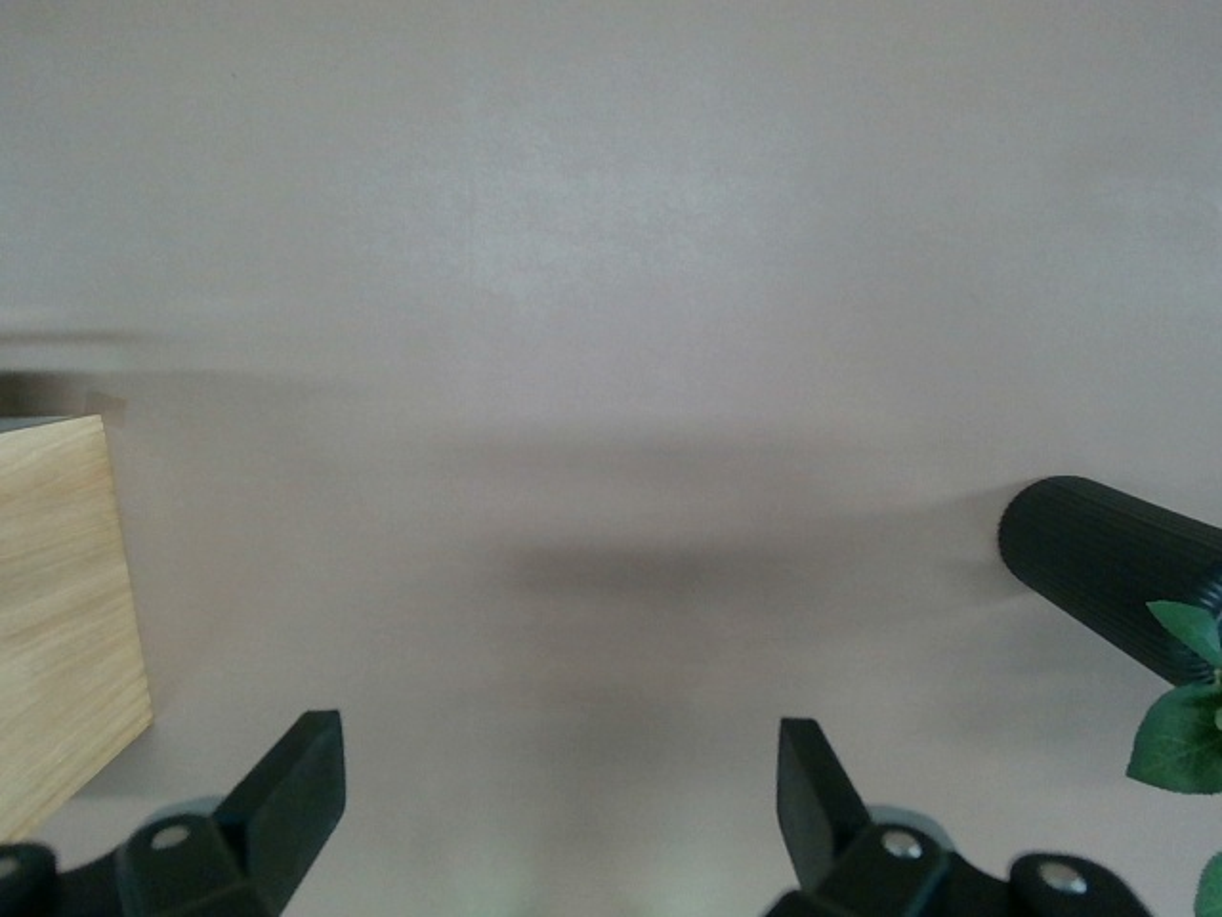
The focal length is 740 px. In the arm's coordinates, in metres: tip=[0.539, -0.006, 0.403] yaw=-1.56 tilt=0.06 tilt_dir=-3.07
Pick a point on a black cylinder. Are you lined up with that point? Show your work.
Black cylinder: pixel (1096, 549)
Spot straight below the gripper: (594, 447)
Error right in the image ~ 0.318 m
Error up in the image ~ -0.052 m
Image right, in the arm's axes = (cos(yaw), sin(yaw)) = (cos(-1.56), sin(-1.56)) = (0.011, -1.000)
Image up, in the arm's axes = (-sin(yaw), cos(yaw)) = (1.000, 0.011)
Move = error right * image right + error up * image up = 0.318 * (0.011, -1.000) + (-0.052) * (1.000, 0.011) = (-0.049, -0.319) m
Target = tip + move = (0.539, -0.006) + (-0.049, -0.319) = (0.490, -0.325) m
Distance to move = sqrt((-0.049)**2 + (-0.319)**2) = 0.323 m
Lined up (within 0.02 m)? 0.323 >= 0.02, so no
